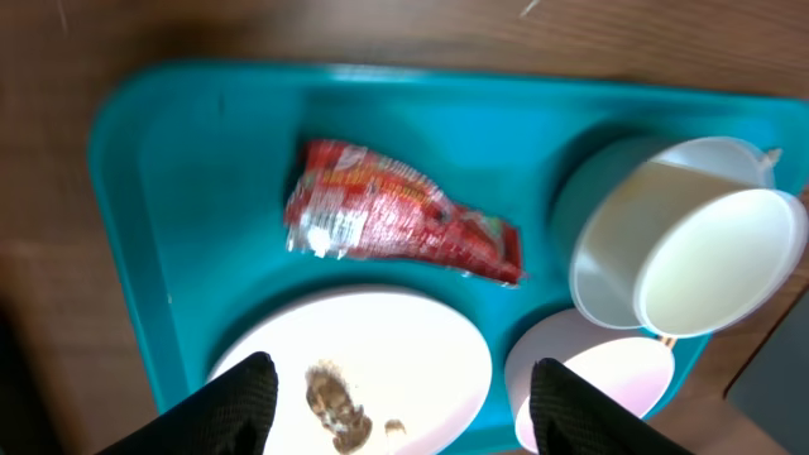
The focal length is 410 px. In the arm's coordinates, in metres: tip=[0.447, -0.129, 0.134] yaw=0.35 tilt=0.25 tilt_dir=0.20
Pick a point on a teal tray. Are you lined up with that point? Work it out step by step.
Teal tray: pixel (200, 130)
Spot straight below the gripper: (343, 184)
Gap right in the picture ≈ -0.062 m
Gap up in the picture ≈ 0.025 m
Picture right, in the arm's axes = (cos(yaw), sin(yaw)) = (cos(0.35), sin(0.35)) = (0.939, 0.343)
Picture up, in the arm's axes = (-sin(yaw), cos(yaw)) = (-0.343, 0.939)
Move = gap right × picture right + gap up × picture up = -0.062 × (0.939, 0.343) + 0.025 × (-0.343, 0.939) = (-0.067, 0.002) m
New position = tip + move = (0.447, -0.129) + (-0.067, 0.002) = (0.380, -0.127) m
Length of the move = √((-0.067)² + 0.002²) = 0.067 m
Lined up (within 0.02 m)? 0.067 ≥ 0.02, so no
